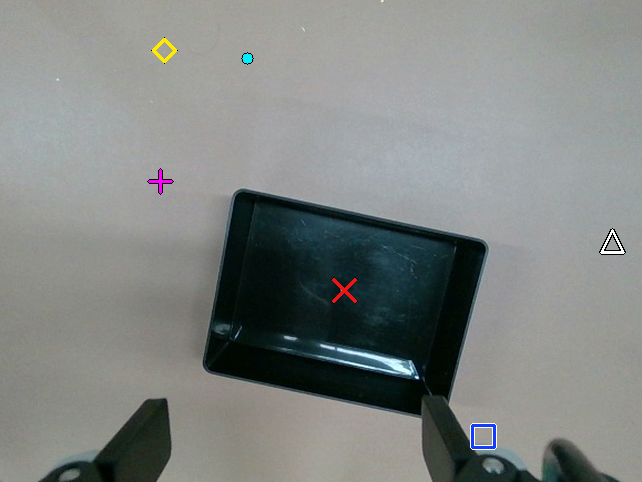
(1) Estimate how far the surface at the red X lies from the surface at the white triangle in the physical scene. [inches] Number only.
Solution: 16
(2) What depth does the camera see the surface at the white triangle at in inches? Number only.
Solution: 24
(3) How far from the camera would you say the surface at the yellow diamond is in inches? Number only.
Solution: 24
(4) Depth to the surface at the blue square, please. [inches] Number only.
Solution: 26
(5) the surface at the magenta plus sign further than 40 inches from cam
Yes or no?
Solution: no
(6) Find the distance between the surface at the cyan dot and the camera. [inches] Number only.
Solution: 24
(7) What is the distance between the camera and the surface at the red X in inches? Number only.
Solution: 25
